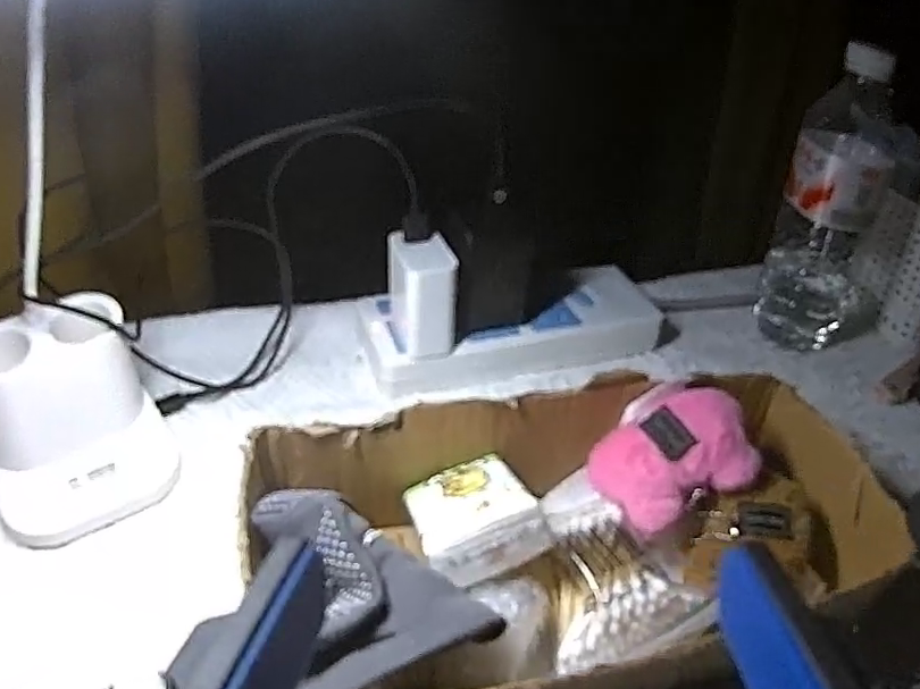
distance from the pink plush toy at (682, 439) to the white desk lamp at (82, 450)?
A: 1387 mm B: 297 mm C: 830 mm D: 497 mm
B: 297 mm
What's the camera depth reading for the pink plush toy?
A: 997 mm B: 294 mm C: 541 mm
B: 294 mm
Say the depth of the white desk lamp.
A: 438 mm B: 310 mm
B: 310 mm
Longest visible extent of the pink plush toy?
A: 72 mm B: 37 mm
A: 72 mm
